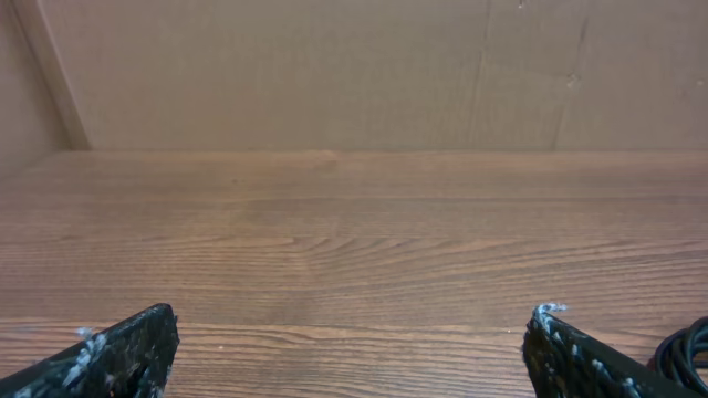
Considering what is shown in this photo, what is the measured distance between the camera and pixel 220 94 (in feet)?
1.923

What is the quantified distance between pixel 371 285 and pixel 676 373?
0.750ft

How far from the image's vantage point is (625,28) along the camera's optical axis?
0.515 meters

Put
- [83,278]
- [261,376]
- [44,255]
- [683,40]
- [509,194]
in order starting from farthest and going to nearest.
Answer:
[683,40] > [509,194] > [44,255] > [83,278] > [261,376]

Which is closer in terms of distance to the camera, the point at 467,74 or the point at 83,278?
the point at 83,278

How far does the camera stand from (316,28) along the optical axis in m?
0.530

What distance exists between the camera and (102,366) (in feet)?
0.223

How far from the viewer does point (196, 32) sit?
539 millimetres

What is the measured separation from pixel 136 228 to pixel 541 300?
44.7 cm

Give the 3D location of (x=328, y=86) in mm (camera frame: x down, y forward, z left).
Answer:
(-180, 572, 44)

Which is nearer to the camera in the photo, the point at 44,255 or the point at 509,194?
the point at 44,255

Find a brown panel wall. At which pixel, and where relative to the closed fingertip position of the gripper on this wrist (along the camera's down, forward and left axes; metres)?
(331,66), offset (-0.240, 0.461, 0.036)

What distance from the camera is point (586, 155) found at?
59.5cm

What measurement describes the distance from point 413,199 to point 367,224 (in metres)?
0.086

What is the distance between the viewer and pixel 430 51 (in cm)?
54.0

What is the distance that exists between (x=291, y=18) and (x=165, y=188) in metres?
0.309

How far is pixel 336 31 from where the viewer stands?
530 mm

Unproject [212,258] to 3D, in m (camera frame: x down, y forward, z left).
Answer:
(0.062, 0.379, 0.151)
